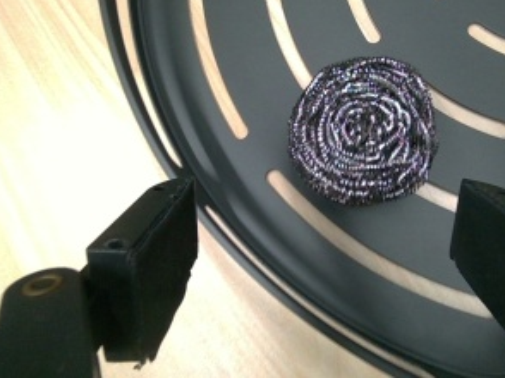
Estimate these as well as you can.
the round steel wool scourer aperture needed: 5.5 cm.
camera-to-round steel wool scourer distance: 13.7 cm.
